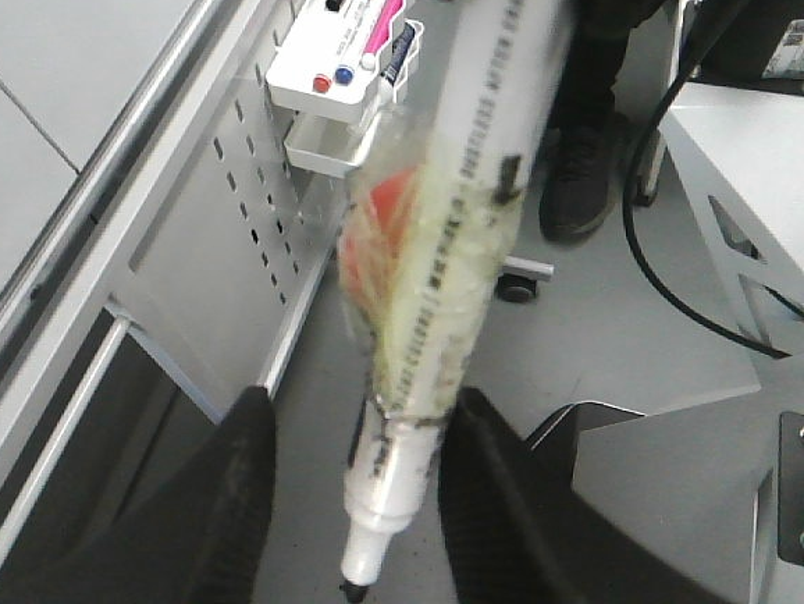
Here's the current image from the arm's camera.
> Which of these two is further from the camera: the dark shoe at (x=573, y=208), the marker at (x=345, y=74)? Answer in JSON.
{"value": "dark shoe"}
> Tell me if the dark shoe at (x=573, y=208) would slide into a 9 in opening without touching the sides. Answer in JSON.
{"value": true}
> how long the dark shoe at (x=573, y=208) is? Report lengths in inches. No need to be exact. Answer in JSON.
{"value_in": 8}
